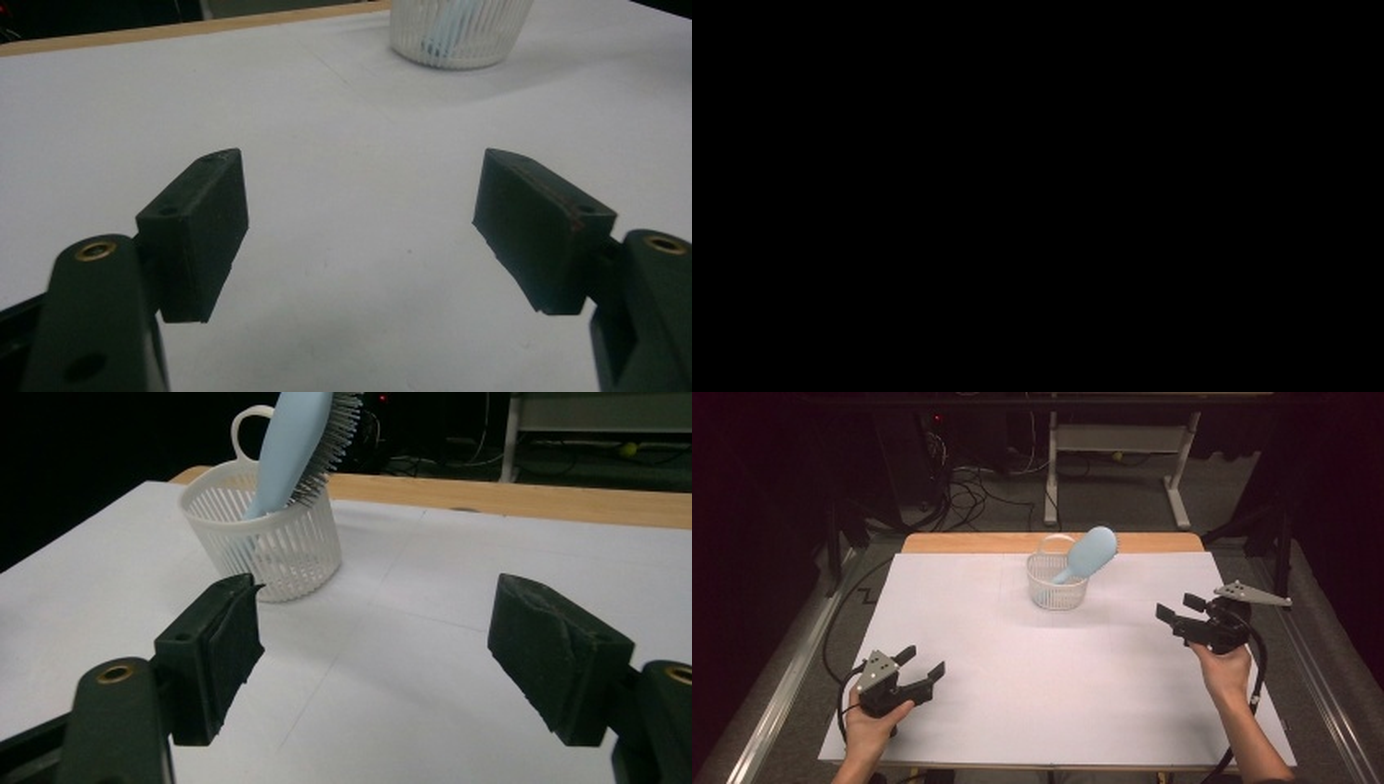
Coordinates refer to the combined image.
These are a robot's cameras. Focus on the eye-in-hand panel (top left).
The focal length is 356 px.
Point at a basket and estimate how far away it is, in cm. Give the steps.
Location: (462, 31)
Edge pixels: (389, 35), (518, 35)
Size in the image = 518 - 389 = 129 px
True size ≈ 11.9 cm
Distance = focal length × true size / size in the image = 356 × 11.9 / 129 = 32.8 cm
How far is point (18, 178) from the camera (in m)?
0.20
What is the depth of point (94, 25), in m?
1.31
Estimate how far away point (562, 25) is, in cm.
46.8
